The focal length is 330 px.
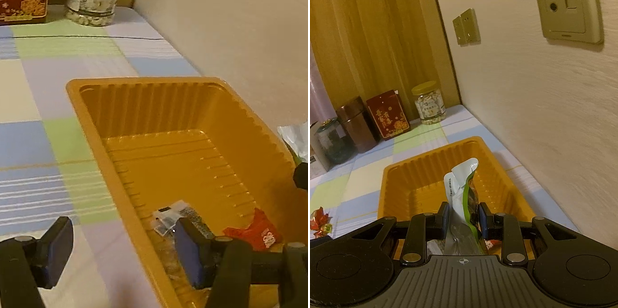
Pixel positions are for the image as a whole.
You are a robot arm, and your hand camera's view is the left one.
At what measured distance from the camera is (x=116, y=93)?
0.353 m

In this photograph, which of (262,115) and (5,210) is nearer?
(5,210)

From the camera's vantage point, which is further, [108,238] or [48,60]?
[48,60]

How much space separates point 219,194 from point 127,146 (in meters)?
0.116

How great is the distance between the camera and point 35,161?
327mm

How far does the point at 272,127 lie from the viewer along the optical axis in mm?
454

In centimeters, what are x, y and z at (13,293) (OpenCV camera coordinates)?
(-3.2, 3.3, 6.8)

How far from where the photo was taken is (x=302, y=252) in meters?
0.090

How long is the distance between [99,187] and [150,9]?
48.0 cm

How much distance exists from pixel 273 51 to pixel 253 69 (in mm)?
46

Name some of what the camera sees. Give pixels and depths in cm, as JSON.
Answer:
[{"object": "textured wall", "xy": [290, 30], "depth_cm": 39.8}]

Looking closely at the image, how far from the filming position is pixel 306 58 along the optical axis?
38.5 centimetres

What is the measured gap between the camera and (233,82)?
1.656 feet

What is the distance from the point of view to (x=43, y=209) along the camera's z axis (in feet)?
0.949

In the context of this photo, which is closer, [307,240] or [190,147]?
[307,240]

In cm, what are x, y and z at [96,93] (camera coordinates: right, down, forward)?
(-6.0, -6.3, 34.1)

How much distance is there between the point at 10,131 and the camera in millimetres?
345

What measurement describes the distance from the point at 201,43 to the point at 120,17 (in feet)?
0.663
